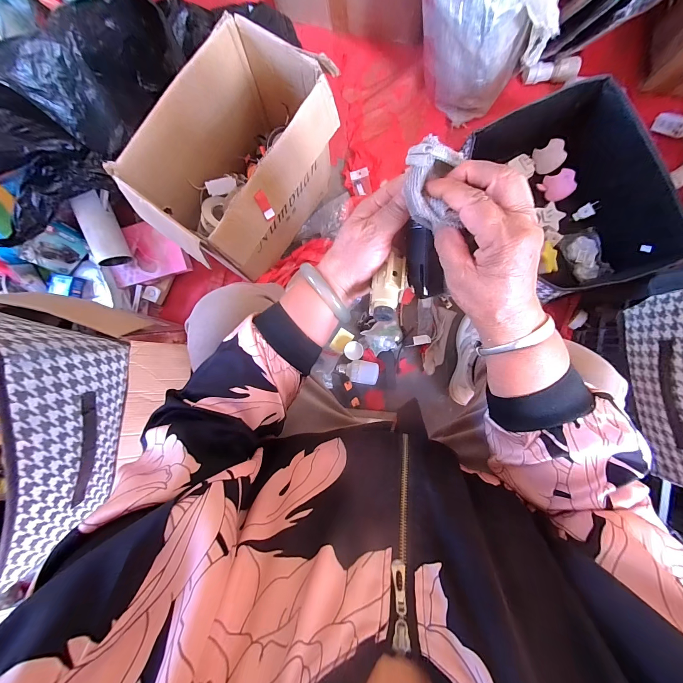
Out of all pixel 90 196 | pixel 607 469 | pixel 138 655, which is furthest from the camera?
pixel 90 196

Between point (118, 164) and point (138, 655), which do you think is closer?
point (138, 655)

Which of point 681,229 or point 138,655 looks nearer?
point 138,655

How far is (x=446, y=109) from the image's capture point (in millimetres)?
797

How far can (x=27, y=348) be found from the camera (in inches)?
12.57

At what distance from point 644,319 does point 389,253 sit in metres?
0.484

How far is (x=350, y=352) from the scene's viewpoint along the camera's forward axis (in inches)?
31.34

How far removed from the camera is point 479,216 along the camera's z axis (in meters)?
0.202

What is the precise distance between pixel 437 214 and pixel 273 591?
0.879ft

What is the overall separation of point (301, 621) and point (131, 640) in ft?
0.252

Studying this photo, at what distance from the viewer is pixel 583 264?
75.3 centimetres

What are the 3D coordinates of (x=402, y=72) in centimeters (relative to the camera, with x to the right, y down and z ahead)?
(17.0, -74.5, 82.1)

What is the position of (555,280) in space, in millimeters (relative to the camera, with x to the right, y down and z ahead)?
(568, -161, 786)

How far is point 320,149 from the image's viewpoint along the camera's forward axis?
0.579 metres

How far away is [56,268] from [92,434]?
0.634 m

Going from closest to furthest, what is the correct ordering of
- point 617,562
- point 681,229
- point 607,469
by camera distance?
point 617,562, point 607,469, point 681,229

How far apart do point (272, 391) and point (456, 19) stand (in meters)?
0.788

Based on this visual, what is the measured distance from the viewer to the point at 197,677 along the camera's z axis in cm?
13.3

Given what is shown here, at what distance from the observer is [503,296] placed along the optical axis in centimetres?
21.2

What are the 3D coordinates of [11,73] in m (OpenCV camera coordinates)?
(-0.545, -0.442, 0.489)

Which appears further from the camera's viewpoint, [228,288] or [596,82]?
[596,82]

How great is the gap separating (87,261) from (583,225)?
131.3 cm

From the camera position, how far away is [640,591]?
18.5 centimetres
